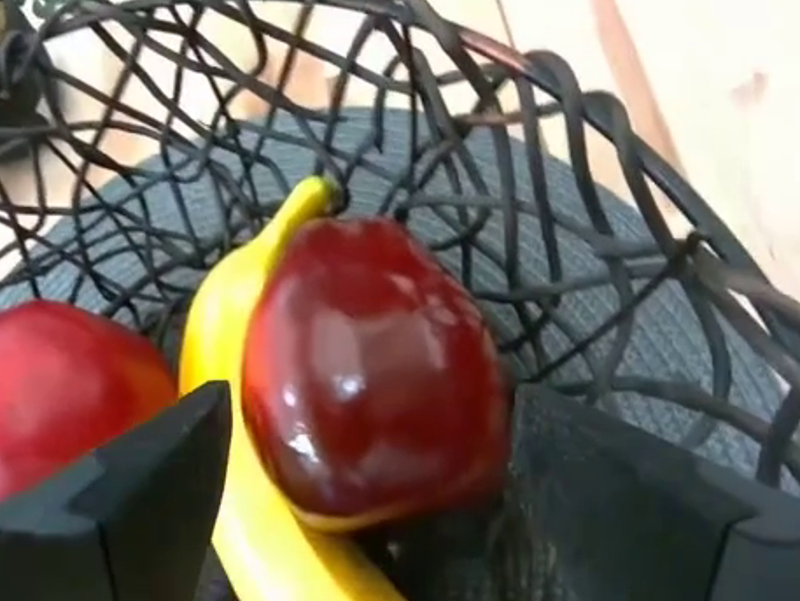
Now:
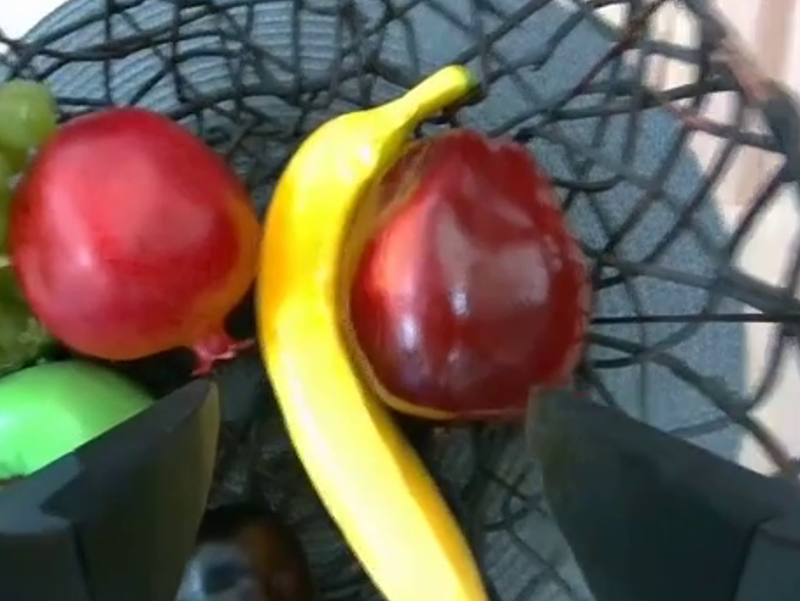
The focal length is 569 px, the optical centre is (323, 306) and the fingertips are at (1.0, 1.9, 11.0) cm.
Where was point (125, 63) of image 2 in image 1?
[49, 279]
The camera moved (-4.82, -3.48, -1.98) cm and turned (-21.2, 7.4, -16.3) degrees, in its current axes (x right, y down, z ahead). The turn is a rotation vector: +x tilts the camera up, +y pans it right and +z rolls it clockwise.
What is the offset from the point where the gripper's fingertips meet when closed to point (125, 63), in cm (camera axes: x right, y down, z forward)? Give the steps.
Match in image 1: (49, 279)
Lens distortion: small
Without the rotation = (49, 279) rotated by (21.2, -7.4, 16.3) degrees = (-34, -64)
Parallax in x = -34 - 125 = -159 px
Pixels from centre = -34 - 323 = -357 px
Depth = (focal length × move right - pixels from centre × move ahead) / parallax = (569 × (-4.82) - (-357) × (-1.98)) / (-159) = (-2742.58 - 706.86) / (-159) = -3449.44 / (-159) = 21.7 cm
Right of the camera = (x - centre x) × depth / focal length = (125 - 323) × 21.7 / 569 = -7.6 cm
Down from the camera = (y - centre y) × depth / focal length = (63 - 306) × 21.7 / 569 = -9.3 cm
Offset = (right, down, depth) - fingertips = (-7.6, -9.3, 21.7) - (1.0, 1.9, 11.0) = (-8.6, -11.2, 10.7) cm
Between the fingers? no
